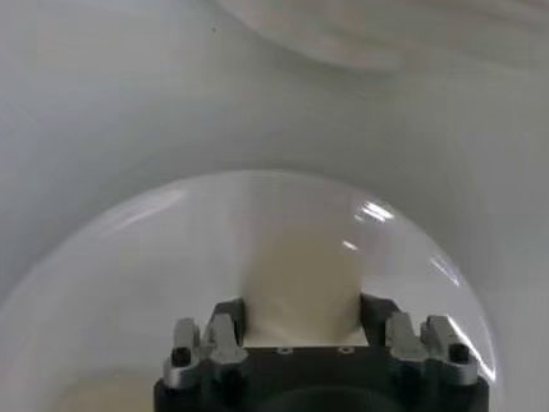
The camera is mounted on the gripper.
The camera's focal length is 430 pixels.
> Depth reading at the surface at (413, 385) in cm? Digits only.
14.7
> camera to the surface at (525, 232) distance pls
In cm, please. Digits only.
30.0
> how far the surface at (366, 179) from the surface at (170, 74)
In cm, please. Digits only.
13.6
> Say how far the surface at (202, 42) is from the surface at (525, 232). In cm, please. Digits only.
25.6
